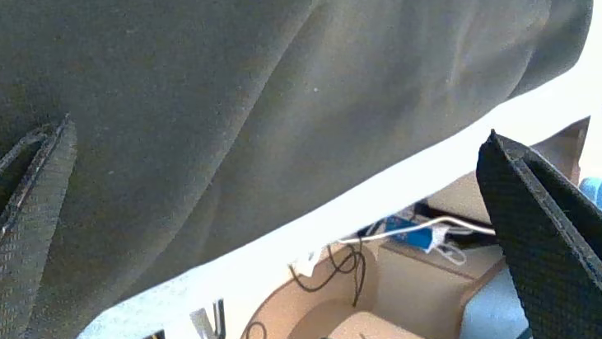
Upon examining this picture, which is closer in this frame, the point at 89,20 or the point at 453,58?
the point at 89,20

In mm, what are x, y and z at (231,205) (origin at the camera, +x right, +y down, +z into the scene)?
(-26, 13, 197)

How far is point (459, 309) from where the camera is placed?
138.1 cm

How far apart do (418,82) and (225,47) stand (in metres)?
0.15

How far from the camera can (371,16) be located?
0.23 m

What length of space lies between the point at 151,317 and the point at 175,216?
13.1 cm

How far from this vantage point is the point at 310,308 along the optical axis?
1.31 m

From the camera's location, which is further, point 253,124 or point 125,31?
point 253,124

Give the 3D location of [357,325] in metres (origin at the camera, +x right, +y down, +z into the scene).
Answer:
(0.126, 0.361, 1.309)

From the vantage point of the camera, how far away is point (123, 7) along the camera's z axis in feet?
0.42

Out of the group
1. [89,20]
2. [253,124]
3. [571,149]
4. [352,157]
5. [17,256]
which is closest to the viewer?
[17,256]

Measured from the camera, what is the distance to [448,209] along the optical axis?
1.46 metres

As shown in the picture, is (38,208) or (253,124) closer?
(38,208)

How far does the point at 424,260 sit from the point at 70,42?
4.480 feet

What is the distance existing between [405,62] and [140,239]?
0.16 meters

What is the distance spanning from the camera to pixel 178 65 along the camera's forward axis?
14.0 centimetres

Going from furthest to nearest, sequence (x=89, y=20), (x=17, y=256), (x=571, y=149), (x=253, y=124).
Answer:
(x=571, y=149) > (x=253, y=124) > (x=89, y=20) > (x=17, y=256)

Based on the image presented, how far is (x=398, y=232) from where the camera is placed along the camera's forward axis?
1454mm

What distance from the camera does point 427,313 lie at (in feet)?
4.67

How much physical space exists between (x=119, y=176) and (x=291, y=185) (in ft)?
0.30

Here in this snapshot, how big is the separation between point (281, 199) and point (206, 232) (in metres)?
0.04

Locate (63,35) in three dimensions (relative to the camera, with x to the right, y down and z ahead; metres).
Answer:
(-0.055, -0.031, 0.120)

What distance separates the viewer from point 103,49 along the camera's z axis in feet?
0.42
